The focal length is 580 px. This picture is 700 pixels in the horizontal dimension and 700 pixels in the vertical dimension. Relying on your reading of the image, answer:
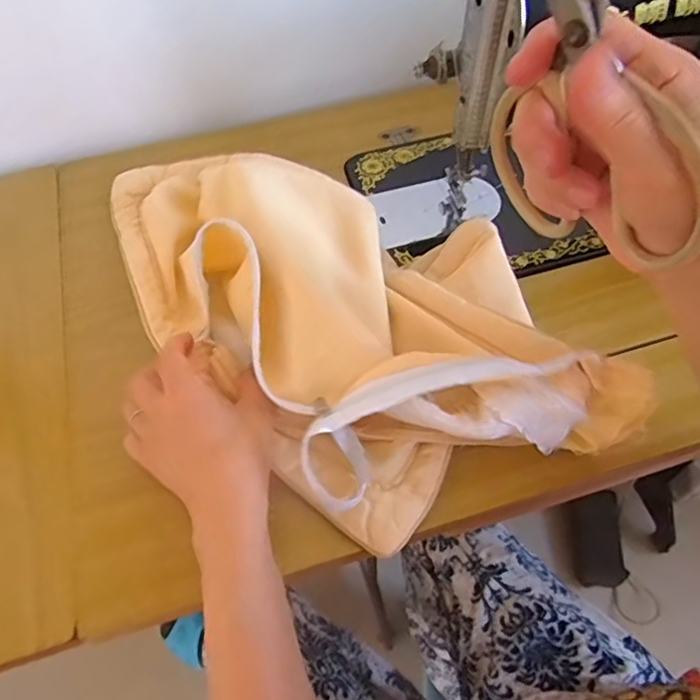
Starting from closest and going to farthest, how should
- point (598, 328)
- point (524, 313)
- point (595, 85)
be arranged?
1. point (595, 85)
2. point (524, 313)
3. point (598, 328)

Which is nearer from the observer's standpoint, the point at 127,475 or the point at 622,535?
the point at 127,475

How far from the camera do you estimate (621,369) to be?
326 millimetres

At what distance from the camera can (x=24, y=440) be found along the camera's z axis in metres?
0.41

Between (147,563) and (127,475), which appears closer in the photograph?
(147,563)

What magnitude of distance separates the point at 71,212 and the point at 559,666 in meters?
0.59

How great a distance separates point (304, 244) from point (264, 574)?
21.0 cm

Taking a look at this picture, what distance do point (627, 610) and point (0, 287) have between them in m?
1.07

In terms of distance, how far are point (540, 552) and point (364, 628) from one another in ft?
1.12

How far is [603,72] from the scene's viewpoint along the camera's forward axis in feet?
0.65

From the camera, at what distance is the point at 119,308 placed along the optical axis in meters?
0.45

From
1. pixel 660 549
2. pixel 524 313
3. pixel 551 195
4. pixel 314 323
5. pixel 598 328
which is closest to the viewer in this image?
pixel 551 195

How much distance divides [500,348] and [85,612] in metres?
0.28

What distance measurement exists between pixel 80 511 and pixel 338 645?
335 millimetres

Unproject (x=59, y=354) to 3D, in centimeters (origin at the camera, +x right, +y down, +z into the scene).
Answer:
(-21.9, 0.3, 43.8)

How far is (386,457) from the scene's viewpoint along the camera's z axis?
14.30 inches

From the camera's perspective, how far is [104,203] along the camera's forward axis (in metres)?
0.51

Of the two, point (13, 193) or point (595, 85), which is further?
point (13, 193)

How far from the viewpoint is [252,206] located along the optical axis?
418 millimetres

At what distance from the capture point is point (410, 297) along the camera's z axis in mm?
394

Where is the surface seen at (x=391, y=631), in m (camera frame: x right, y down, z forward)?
(0.069, 0.474, 0.979)

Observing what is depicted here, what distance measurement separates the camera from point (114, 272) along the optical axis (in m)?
0.47

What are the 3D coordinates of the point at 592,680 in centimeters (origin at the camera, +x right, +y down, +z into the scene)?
(20.7, 28.3, 49.8)
